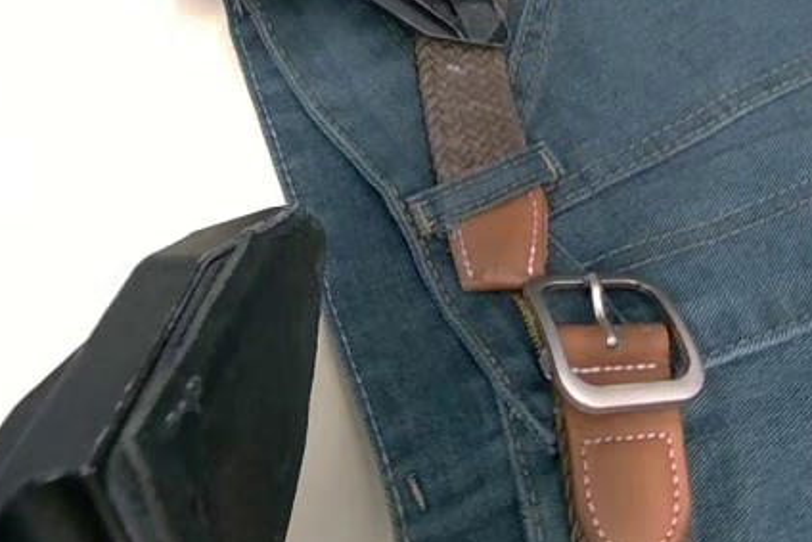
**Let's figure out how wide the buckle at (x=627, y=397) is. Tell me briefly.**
4.2 centimetres or so.

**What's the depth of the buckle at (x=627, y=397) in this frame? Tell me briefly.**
19.2 centimetres, roughly.

